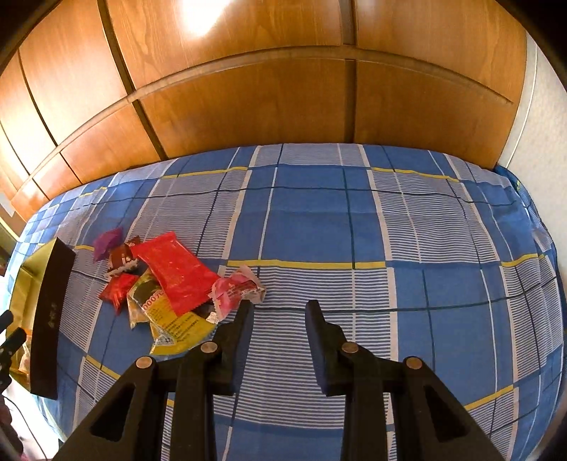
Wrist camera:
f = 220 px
depth of point <437, 176> ... 257 mm.
point <255, 111> rearward offset from point <363, 84> ... 65 mm.
point <297, 362> distance from viewpoint ... 161 mm.
point <459, 182> camera range ... 245 mm.
measured distance point <222, 168> to point <437, 176> ... 337 mm.
camera depth of point <405, 295> ... 178 mm.
distance camera to point <222, 168> ... 317 mm.
